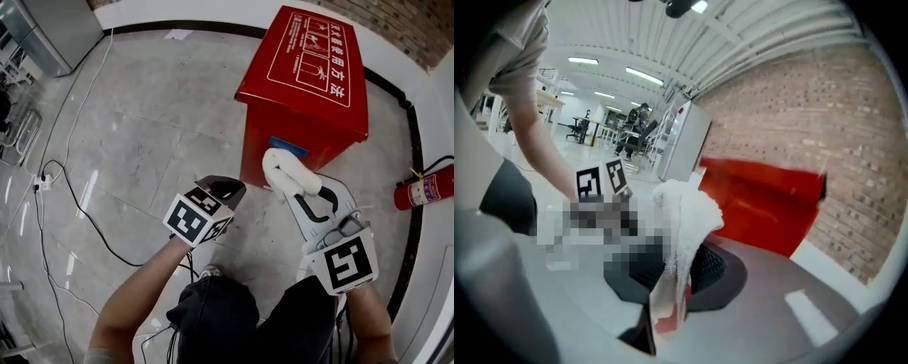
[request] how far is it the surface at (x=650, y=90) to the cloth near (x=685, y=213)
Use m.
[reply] 4.92
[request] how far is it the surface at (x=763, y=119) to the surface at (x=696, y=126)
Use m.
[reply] 1.12
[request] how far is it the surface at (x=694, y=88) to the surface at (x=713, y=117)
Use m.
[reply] 1.46
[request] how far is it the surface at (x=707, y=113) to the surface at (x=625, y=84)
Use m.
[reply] 3.70
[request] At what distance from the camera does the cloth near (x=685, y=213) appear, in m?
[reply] 0.09
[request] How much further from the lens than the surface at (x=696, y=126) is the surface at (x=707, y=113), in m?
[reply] 0.33
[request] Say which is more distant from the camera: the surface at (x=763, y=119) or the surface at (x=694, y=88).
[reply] surface at (x=694, y=88)
